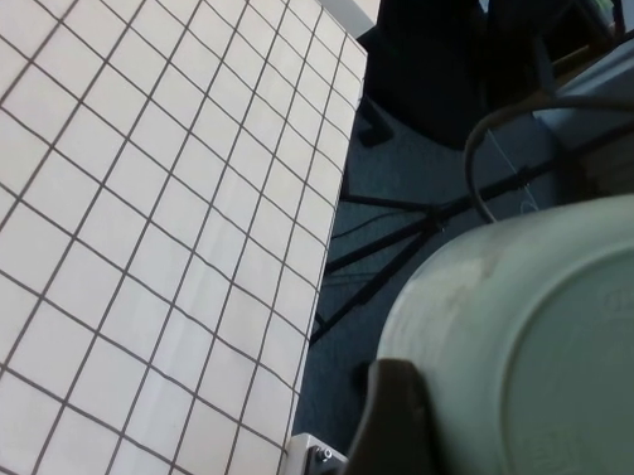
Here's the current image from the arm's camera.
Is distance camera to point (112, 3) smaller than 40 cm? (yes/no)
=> No
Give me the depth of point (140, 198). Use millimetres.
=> Approx. 553 mm
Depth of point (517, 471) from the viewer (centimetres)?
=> Approx. 9.0 cm
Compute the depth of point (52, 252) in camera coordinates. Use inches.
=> Approx. 18.9 in
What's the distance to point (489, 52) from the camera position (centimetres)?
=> Approx. 200.3 cm
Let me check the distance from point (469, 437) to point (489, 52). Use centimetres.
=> Approx. 202.5 cm
